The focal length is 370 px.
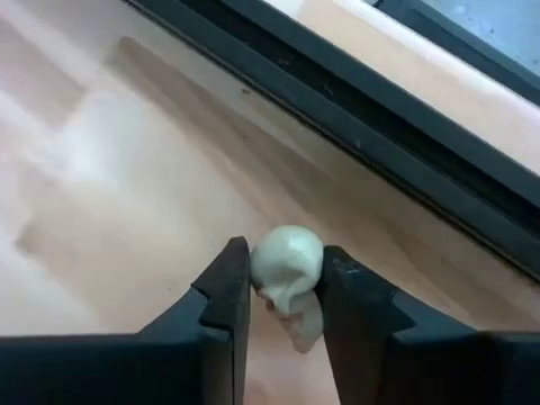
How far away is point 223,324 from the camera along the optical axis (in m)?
0.062

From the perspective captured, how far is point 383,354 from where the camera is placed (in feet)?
0.215

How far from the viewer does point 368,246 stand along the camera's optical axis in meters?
0.114

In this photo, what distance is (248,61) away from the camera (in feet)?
0.336

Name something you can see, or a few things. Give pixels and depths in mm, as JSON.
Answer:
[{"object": "small pale grey-beige skull trinket", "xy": [286, 270], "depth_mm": 99}]

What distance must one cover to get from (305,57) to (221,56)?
0.080 ft

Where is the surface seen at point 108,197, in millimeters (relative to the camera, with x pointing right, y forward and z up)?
(-57, 128, 2)

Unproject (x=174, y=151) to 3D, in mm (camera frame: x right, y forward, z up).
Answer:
(-32, 125, 17)

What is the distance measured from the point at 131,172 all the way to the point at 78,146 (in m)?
0.023

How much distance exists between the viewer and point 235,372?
6.7cm

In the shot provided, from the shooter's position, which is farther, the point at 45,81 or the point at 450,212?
the point at 45,81

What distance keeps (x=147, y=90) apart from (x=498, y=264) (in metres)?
0.125

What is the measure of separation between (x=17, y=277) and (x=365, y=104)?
0.136 meters

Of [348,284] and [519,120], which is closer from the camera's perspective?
[348,284]

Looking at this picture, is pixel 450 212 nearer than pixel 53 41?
Yes

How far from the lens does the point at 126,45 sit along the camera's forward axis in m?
0.128

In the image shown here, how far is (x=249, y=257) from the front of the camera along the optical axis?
0.098 metres

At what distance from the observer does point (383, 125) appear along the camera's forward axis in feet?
0.320
